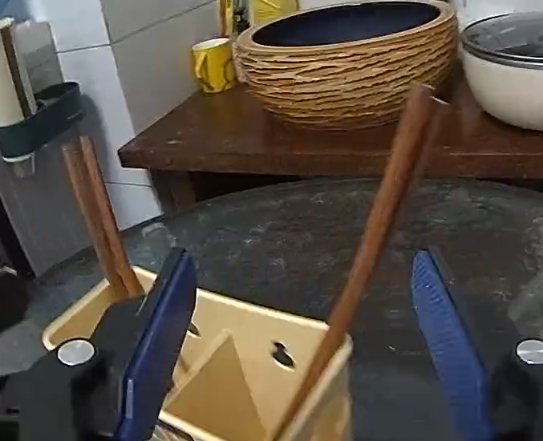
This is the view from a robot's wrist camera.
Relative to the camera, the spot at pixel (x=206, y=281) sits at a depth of 51.5 cm.
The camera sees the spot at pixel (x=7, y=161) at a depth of 83.3 cm.
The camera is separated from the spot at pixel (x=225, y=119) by 90.4 cm.
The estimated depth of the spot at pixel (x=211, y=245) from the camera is 57.1 cm.
